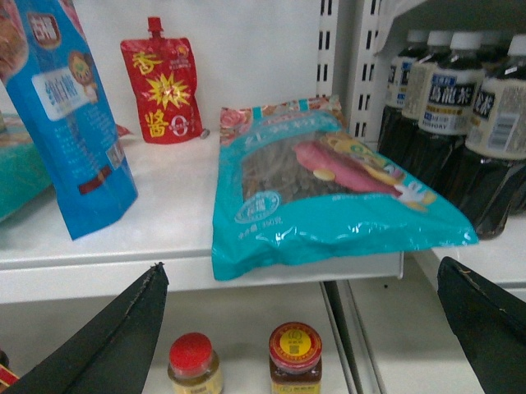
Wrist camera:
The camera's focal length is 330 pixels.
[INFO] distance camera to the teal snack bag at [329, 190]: 28.4 centimetres
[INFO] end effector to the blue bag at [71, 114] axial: 20.4 centimetres
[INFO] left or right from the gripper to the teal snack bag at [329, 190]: right
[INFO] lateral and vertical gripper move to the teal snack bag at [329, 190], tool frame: 4.3 centimetres right, 6.2 centimetres down
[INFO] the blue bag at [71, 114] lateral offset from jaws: 17.6 centimetres left
